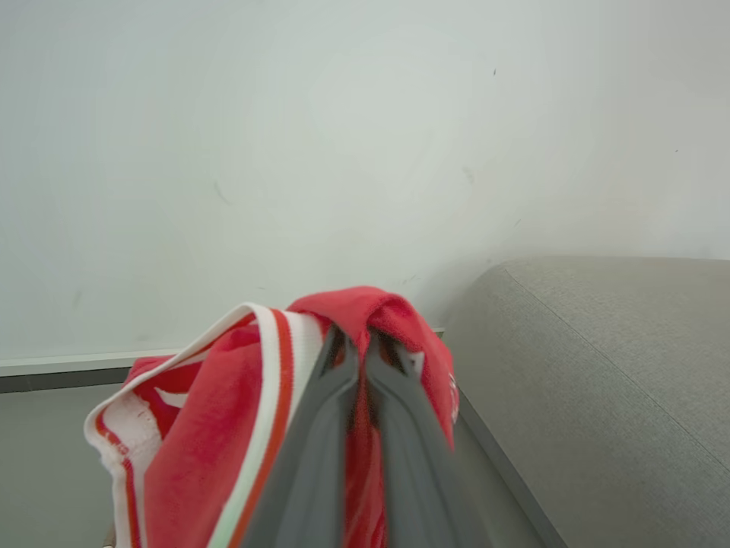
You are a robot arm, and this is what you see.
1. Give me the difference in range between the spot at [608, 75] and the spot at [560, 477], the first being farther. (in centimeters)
It's 18.9 cm deeper.
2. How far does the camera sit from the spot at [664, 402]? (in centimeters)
Its depth is about 41.6 cm.
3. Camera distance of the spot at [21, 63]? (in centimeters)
Depth: 38.9 cm.
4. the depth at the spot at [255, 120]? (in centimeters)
About 51.1 cm.
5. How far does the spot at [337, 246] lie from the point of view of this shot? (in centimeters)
66.8 cm or so.
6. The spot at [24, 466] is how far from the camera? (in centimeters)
Estimated at 48.8 cm.
